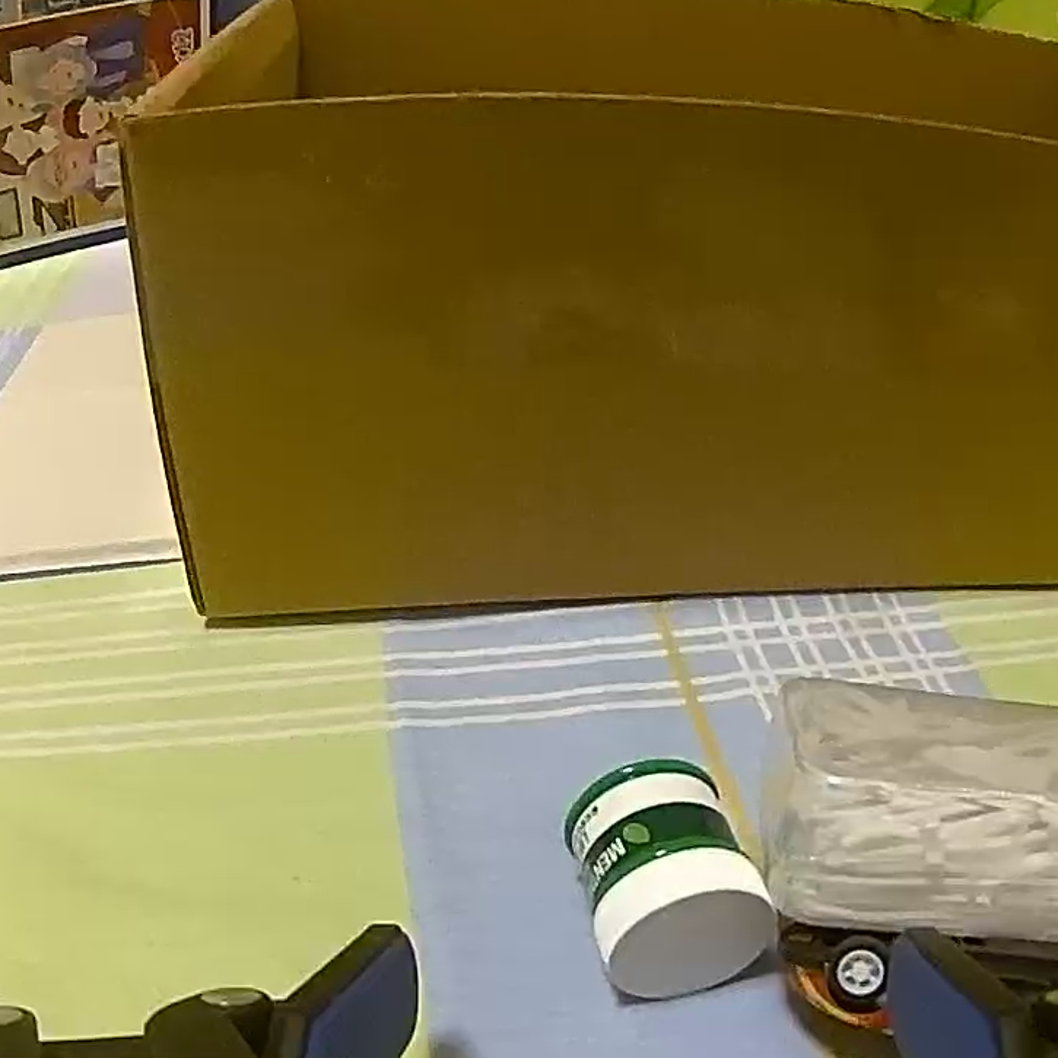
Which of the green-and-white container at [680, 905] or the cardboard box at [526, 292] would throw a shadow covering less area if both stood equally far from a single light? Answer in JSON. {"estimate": "the green-and-white container"}
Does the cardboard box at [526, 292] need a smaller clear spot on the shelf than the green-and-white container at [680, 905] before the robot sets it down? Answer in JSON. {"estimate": "no"}
